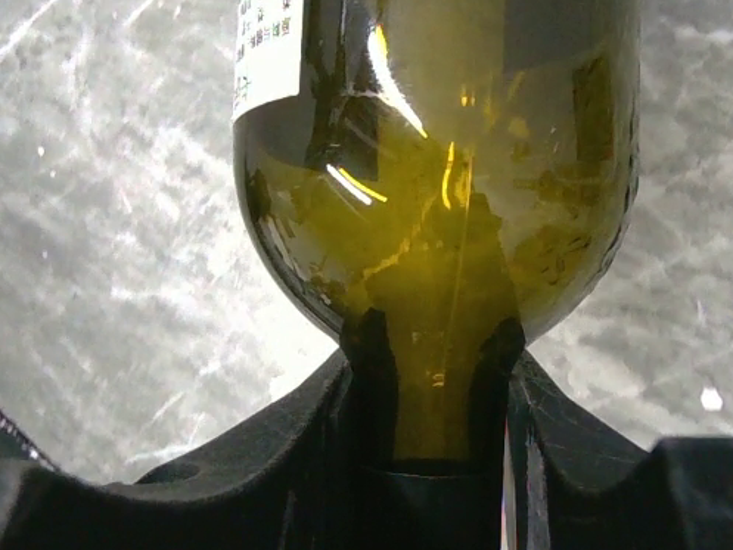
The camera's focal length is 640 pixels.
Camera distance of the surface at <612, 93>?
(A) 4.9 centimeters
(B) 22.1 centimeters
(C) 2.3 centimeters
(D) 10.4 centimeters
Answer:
(D)
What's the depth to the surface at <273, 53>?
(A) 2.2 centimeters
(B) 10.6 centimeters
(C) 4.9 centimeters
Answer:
(B)
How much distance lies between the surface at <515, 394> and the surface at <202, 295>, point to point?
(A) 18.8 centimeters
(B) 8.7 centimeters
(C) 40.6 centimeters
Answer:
(A)
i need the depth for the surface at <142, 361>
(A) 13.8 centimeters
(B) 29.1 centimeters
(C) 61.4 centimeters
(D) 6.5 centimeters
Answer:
(B)
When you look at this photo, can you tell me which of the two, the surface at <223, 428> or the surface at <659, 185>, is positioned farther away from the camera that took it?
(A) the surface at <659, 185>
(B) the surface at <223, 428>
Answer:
(B)
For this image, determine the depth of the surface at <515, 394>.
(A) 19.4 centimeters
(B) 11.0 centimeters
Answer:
(B)
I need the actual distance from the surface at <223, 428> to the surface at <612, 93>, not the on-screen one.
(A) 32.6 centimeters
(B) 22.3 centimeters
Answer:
(B)
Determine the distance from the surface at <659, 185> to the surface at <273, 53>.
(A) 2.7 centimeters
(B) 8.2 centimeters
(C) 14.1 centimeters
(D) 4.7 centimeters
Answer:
(C)
